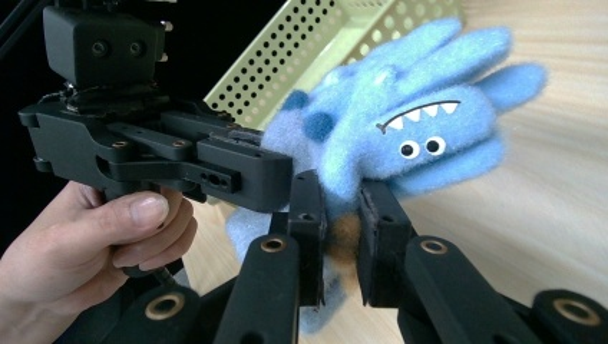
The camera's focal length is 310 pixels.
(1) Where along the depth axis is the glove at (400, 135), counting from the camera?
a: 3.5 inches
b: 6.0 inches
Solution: a
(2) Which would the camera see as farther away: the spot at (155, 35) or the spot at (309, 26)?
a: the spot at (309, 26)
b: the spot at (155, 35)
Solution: a
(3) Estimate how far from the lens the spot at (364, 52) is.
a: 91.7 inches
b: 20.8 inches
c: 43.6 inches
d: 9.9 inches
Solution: d
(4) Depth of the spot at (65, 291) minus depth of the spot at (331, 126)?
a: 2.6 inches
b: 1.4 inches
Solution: a
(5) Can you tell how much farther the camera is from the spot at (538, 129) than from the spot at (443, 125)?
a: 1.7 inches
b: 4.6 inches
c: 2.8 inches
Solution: b
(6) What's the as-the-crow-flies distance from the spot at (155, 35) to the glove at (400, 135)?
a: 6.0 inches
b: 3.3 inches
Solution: a
